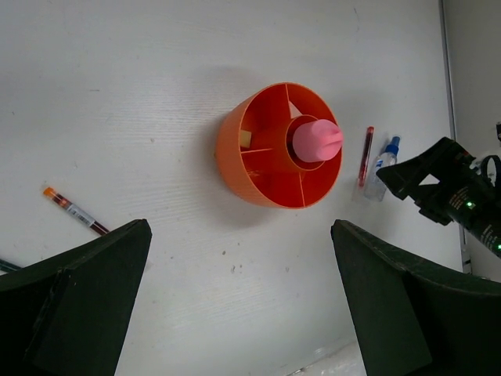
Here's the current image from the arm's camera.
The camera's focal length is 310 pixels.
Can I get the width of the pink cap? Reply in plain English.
A gripper closing on the pink cap needs an opening of about 0.050 meters.
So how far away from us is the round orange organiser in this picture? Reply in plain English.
The z-distance from the camera to the round orange organiser is 0.392 meters.
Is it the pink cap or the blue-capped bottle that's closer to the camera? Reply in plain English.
Comparing the pink cap and the blue-capped bottle, the smaller distance from the camera belongs to the pink cap.
